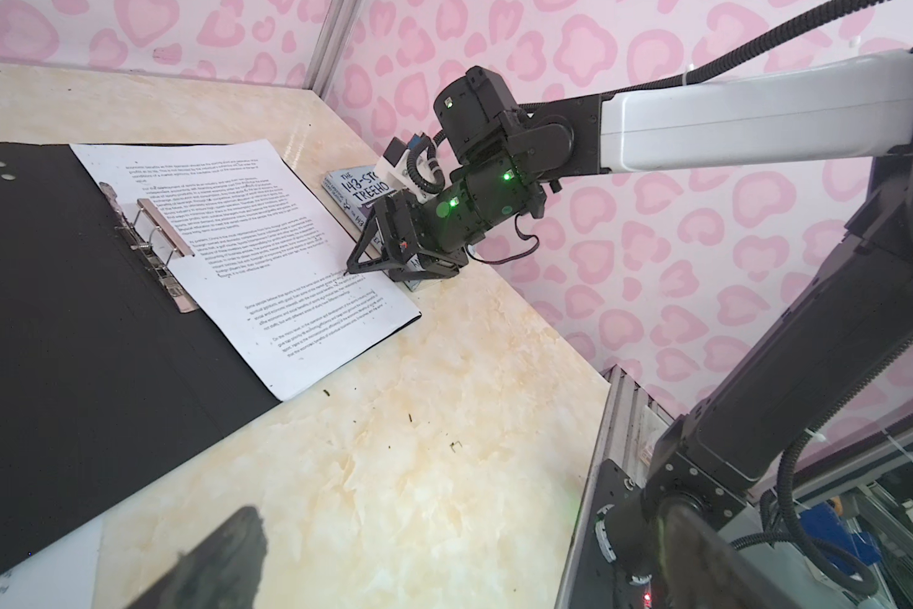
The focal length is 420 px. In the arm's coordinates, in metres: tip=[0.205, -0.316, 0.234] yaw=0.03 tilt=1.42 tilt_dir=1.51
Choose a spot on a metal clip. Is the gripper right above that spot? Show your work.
Metal clip: pixel (155, 237)
Spot straight below the gripper: below the picture
Error right in the picture: about -0.173 m
Error up in the picture: about 0.266 m
Picture right, in the arm's axes = (cos(yaw), sin(yaw)) = (cos(0.03), sin(0.03)) = (1.000, 0.030)
Picture up, in the arm's axes = (-sin(yaw), cos(yaw)) = (-0.030, 1.000)
Move = error right * picture right + error up * picture up = -0.173 * (1.000, 0.030) + 0.266 * (-0.030, 1.000) = (-0.181, 0.261) m
Target = tip + move = (0.205, -0.316) + (-0.181, 0.261) = (0.024, -0.055) m
Length of the move = sqrt((-0.181)^2 + 0.261^2) = 0.318 m
Lined up (within 0.02 m)? 0.318 >= 0.02, so no
